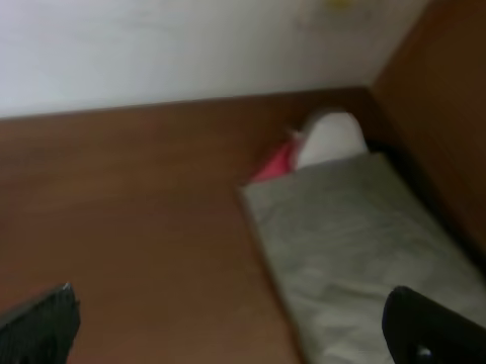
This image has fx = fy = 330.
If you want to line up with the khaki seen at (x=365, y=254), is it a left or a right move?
right
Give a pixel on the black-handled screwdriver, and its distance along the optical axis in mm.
Not in view.
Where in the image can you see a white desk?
Not found.
